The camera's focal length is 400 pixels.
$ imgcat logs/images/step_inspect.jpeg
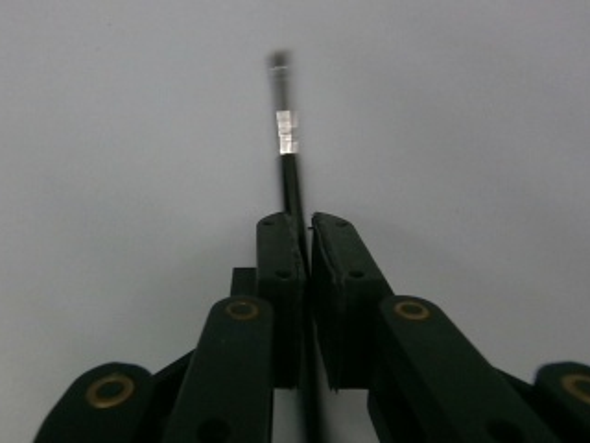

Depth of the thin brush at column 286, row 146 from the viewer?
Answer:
12 centimetres
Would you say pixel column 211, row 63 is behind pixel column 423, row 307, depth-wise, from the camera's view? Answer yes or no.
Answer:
Yes
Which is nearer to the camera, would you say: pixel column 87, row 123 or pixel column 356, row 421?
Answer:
Pixel column 356, row 421
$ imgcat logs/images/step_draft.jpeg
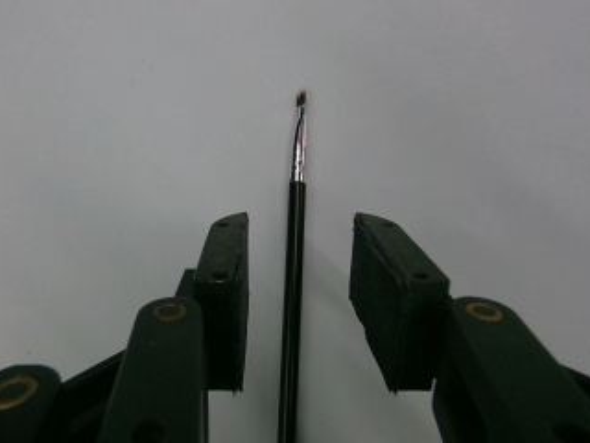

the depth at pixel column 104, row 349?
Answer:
13 centimetres
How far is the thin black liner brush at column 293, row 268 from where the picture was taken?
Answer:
14 centimetres
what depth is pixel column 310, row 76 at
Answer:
15 centimetres
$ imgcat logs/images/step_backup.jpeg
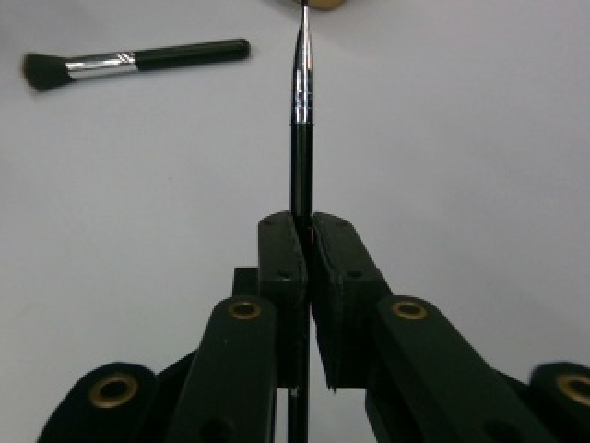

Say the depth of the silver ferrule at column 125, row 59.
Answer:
25 centimetres
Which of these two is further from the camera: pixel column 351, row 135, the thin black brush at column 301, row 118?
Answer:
Pixel column 351, row 135
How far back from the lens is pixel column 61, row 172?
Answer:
22 centimetres
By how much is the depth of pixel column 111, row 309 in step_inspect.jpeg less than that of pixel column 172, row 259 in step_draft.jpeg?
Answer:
3 centimetres
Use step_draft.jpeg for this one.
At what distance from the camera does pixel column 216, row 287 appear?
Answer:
7 centimetres
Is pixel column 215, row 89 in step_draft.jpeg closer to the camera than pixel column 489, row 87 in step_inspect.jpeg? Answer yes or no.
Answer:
No
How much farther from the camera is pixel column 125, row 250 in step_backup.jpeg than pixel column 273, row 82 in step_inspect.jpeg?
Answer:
7 centimetres
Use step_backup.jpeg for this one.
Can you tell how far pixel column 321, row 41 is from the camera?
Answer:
26 centimetres
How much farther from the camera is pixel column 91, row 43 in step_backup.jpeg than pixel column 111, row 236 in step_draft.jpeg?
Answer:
13 centimetres
